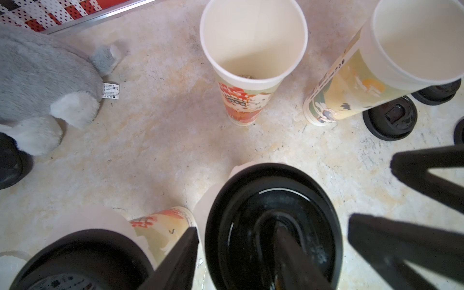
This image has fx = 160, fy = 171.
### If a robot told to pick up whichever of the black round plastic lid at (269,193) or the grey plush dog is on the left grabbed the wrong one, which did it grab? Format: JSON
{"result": "the black round plastic lid"}

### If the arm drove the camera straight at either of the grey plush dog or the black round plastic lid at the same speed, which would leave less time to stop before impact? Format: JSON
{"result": "the black round plastic lid"}

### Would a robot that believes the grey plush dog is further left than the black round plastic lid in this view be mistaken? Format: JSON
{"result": "no"}

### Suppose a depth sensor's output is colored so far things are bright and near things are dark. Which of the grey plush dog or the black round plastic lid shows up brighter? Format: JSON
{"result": "the grey plush dog"}

